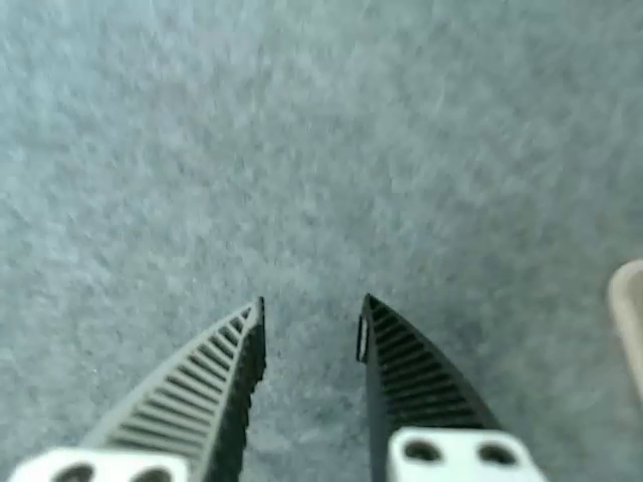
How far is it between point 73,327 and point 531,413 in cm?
18.9

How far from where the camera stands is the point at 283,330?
0.181 metres

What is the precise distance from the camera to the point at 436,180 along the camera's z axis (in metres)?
0.195

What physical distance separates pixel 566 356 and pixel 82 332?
19.7cm

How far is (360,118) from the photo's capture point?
196 millimetres

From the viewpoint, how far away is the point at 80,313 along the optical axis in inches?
6.96

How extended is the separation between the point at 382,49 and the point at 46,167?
149mm

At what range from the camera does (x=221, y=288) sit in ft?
0.586

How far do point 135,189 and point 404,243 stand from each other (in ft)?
0.364

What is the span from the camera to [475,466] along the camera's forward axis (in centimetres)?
7.0

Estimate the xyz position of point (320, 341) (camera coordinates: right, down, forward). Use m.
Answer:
(0.003, 0.040, 0.181)

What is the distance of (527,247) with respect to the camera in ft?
0.637

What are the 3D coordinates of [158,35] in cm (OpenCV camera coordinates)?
(-6.5, -8.6, 19.3)

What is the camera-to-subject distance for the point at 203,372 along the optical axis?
0.316 ft

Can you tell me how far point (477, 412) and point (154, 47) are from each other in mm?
183

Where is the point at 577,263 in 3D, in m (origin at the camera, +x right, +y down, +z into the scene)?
(0.112, 0.010, 0.195)

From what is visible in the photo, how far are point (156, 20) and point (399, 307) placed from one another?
15.8 cm

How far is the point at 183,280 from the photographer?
179 mm
